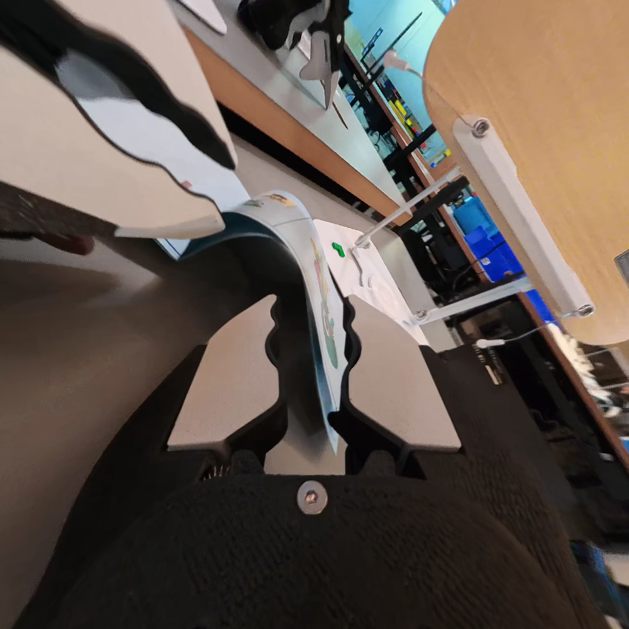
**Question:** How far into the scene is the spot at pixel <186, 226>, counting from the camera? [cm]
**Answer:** 10.2 centimeters

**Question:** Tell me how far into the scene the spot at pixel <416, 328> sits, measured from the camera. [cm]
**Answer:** 38.6 centimeters

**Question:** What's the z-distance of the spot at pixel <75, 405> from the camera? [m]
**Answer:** 0.098 meters

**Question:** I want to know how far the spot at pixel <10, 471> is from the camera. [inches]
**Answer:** 3.2 inches

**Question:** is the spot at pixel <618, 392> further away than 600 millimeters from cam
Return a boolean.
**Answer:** true

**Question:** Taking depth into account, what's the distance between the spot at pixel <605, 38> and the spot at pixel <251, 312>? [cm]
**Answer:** 31.0 centimeters

